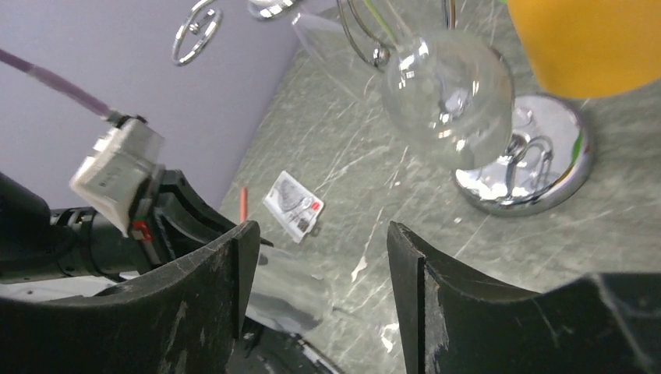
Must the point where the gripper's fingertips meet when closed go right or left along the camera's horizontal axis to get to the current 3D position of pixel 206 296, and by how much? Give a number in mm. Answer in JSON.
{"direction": "left", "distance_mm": 28}

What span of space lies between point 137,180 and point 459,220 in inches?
13.04

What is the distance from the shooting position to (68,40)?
25.19 inches

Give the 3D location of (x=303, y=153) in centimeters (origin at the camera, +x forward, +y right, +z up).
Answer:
(68.9, -6.7, 6.6)

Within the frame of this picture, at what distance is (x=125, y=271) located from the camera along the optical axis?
270mm

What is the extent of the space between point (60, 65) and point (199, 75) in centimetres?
26.1

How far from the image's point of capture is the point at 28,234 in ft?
0.767

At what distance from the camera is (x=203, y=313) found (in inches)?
3.39

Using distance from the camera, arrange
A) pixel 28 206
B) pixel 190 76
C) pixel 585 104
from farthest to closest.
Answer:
pixel 190 76 > pixel 585 104 > pixel 28 206

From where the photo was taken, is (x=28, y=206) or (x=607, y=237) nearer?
(x=28, y=206)

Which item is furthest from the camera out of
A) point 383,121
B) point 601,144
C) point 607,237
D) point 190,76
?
point 190,76

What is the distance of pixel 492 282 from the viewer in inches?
3.06

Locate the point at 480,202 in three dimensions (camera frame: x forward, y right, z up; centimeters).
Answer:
(37.7, 16.1, -1.9)

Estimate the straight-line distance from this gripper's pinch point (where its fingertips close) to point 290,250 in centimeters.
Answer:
45.8

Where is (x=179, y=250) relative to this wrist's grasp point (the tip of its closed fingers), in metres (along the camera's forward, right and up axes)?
(0.112, -0.116, -0.032)

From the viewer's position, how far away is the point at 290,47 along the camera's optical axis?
3.085ft

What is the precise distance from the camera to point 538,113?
363 millimetres

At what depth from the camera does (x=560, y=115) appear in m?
0.346

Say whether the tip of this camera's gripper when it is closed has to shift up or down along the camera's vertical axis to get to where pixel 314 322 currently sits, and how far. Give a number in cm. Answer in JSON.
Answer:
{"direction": "down", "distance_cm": 10.6}

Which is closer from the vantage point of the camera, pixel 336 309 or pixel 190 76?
pixel 336 309

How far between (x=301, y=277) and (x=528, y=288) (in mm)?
217

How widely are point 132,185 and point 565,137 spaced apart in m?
0.382

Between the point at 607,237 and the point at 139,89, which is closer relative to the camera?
the point at 607,237

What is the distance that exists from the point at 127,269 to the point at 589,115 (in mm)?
458

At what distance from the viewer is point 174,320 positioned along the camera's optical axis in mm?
71

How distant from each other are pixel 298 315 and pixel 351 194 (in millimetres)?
269

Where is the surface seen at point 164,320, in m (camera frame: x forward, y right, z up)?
(0.067, -0.034, -0.027)
